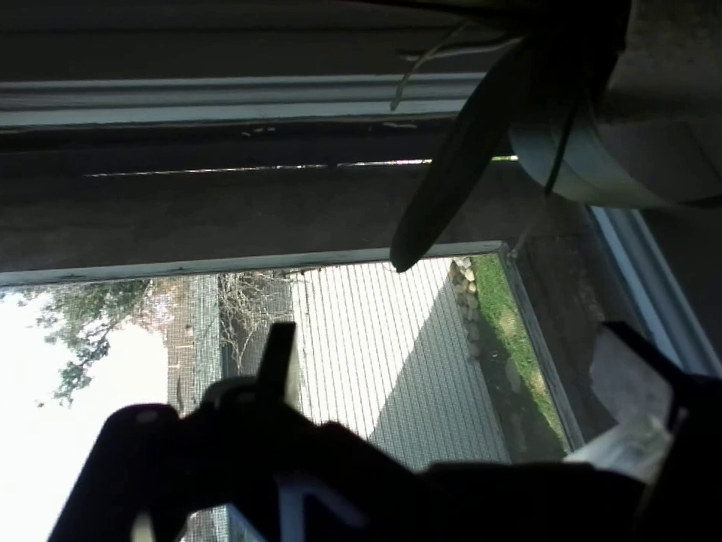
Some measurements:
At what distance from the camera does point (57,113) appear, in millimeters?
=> around 287 millimeters
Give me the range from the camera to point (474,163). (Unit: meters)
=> around 0.220 meters
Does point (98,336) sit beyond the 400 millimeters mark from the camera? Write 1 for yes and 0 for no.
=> 0
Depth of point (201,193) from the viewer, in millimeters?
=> around 292 millimeters
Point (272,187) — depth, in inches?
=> around 11.8 inches
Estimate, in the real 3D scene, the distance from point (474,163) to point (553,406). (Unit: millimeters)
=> around 127 millimeters
